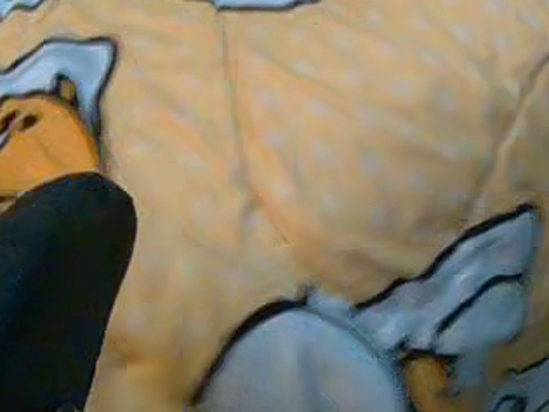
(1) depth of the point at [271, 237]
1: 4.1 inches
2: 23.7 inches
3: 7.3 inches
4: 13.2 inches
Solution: 4
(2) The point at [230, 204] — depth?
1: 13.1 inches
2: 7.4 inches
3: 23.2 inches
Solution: 1
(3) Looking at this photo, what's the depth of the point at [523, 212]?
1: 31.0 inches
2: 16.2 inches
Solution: 2
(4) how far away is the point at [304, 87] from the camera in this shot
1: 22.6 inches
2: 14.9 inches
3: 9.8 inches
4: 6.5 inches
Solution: 2
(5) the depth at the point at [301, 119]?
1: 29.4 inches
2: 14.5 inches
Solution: 2
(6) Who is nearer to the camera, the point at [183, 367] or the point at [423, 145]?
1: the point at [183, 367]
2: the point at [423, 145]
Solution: 1
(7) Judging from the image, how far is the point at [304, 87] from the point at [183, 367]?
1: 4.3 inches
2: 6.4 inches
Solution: 2
